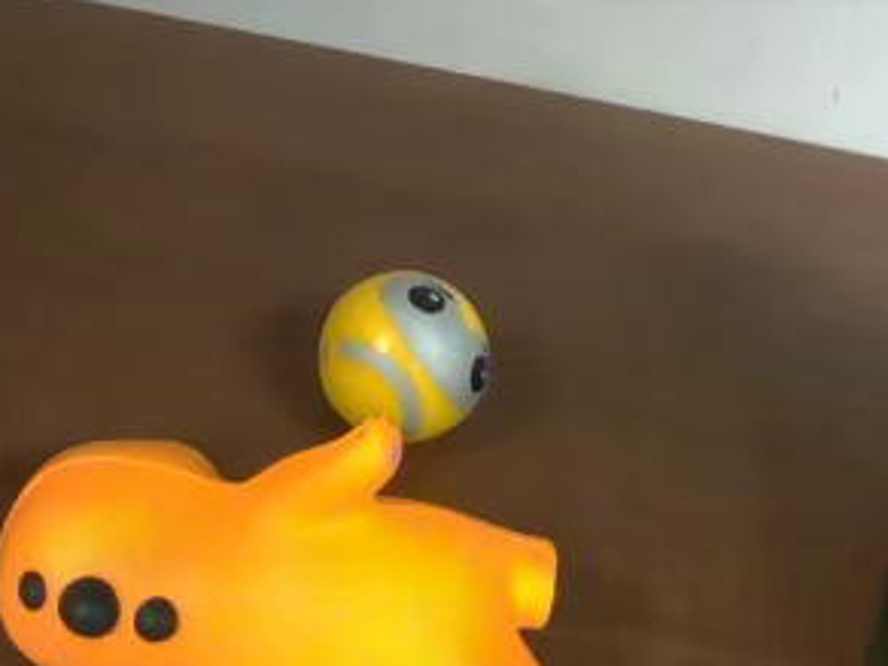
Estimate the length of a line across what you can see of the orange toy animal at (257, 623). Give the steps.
Real size: about 12.4 cm
Edges: (16, 643), (553, 599)
Size in pixels = sqrt((553 - 16)^2 + (643 - 599)^2) = 539 px
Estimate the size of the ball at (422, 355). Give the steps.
Real size: about 5.4 cm
Edges: (320, 355), (488, 355)
Size in pixels = 488 - 320 = 168 px
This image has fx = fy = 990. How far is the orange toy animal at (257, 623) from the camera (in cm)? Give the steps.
Distance = focal length * real size / size in pixels = 990 * 12.4 / 539 = 22.8 cm
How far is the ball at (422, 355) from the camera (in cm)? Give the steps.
Distance = focal length * real size / size in pixels = 990 * 5.4 / 168 = 31.8 cm
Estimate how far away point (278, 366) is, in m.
0.367
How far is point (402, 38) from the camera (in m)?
0.611
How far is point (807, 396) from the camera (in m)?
0.393
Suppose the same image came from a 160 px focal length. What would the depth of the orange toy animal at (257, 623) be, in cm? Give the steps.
Distance = focal length * real size / size in pixels = 160 * 12.4 / 539 = 3.7 cm
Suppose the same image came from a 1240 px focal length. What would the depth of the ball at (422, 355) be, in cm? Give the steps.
Distance = focal length * real size / size in pixels = 1240 * 5.4 / 168 = 39.9 cm
